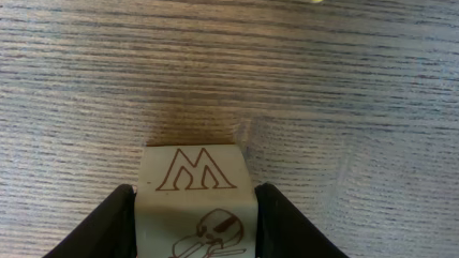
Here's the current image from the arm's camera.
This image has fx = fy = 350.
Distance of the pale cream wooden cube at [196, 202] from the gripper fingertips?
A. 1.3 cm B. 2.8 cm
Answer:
A
